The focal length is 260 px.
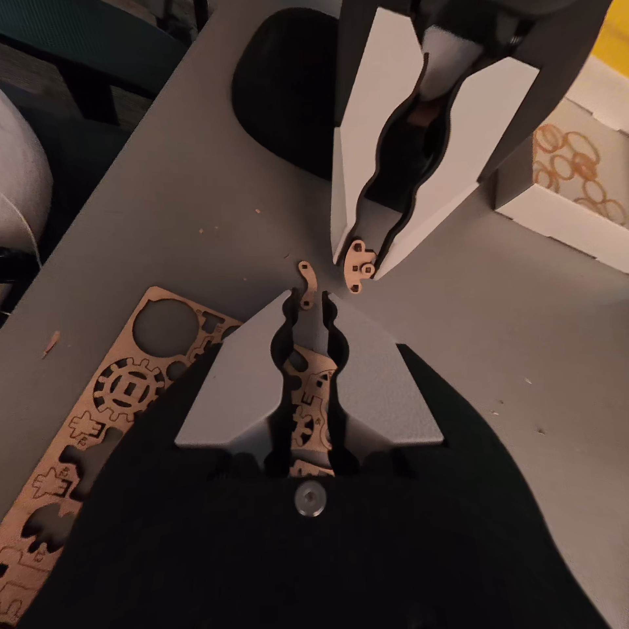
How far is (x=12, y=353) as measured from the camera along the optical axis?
0.122 m

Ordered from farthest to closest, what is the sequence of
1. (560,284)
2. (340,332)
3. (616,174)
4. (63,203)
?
(616,174) → (63,203) → (560,284) → (340,332)

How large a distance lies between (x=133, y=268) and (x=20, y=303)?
50mm

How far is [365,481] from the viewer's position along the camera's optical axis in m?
0.053

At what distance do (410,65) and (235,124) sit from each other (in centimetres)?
12.0

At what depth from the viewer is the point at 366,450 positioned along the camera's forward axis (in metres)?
0.069

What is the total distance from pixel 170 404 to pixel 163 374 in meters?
0.070

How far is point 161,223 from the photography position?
5.99 inches

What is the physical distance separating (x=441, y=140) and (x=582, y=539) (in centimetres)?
25.9

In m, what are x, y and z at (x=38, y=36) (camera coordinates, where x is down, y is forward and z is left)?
(-0.289, 0.274, 0.286)

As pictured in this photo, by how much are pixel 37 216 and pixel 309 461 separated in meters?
0.284

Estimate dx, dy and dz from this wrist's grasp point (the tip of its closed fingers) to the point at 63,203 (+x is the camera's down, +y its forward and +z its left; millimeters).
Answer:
(-92, 96, 236)

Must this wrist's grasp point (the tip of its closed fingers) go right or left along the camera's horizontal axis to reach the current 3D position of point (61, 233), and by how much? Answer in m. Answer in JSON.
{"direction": "left", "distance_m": 0.228}

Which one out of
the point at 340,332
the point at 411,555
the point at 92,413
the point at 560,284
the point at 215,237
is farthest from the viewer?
the point at 560,284

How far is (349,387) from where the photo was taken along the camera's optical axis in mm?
78

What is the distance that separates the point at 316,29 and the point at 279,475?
0.294 metres

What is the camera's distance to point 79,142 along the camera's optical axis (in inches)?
10.87

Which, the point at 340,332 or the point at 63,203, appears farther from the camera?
the point at 63,203

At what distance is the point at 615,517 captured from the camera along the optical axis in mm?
181

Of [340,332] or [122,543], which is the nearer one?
[122,543]

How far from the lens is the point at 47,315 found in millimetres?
129

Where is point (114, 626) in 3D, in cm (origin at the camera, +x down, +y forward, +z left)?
(4.4, 3.7, 2.8)

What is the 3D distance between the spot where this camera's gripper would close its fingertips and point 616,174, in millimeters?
361

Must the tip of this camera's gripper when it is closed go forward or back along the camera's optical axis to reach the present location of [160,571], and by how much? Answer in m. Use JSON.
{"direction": "back", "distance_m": 0.112}

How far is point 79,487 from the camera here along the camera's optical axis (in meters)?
0.117

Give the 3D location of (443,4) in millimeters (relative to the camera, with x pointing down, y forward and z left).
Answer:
(-118, 100, -49)
